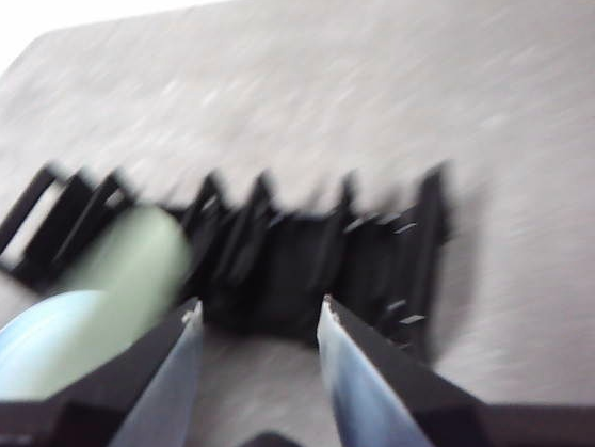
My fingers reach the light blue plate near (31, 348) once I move 20.0 cm left, 18.6 cm down and 23.5 cm forward.
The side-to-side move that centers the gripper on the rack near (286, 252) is 2.2 cm right.
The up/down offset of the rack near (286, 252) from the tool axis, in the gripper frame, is 10.6 cm down.
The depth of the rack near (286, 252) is 41.4 cm.
